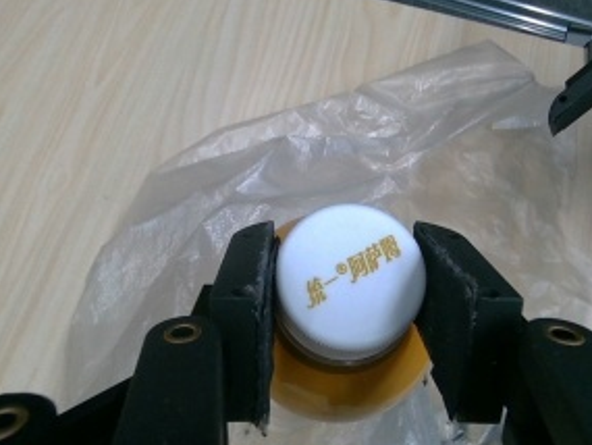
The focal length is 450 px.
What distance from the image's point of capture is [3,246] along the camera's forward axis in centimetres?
28.0

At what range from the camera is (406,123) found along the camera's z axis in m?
0.28

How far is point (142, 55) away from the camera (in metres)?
0.33

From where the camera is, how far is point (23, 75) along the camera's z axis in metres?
0.32

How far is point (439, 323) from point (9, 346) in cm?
26.4

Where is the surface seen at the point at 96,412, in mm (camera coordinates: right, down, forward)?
(-29, 27, 65)

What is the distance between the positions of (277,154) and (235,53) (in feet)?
0.40

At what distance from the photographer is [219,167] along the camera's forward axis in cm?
24.3

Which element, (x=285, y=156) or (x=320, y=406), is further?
(x=285, y=156)

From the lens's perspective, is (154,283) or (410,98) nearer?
(154,283)

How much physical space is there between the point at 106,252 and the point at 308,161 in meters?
0.12

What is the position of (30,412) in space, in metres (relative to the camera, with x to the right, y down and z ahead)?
(-0.034, 0.024, 0.057)

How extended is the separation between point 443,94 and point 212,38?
0.556 ft

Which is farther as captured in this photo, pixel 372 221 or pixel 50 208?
pixel 50 208

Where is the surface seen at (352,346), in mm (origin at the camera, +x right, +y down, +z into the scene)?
(11, 24, 88)

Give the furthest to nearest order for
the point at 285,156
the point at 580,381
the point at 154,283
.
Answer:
the point at 285,156 → the point at 154,283 → the point at 580,381

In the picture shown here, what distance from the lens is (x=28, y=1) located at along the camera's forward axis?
34.2 centimetres

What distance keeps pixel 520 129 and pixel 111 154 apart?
10.82 inches

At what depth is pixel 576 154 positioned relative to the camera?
11.83 inches

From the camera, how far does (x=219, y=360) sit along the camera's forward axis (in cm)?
6.4

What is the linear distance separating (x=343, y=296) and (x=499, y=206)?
0.23m

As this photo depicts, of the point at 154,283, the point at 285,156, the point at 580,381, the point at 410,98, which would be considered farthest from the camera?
the point at 410,98

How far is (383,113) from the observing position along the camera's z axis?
0.914 feet
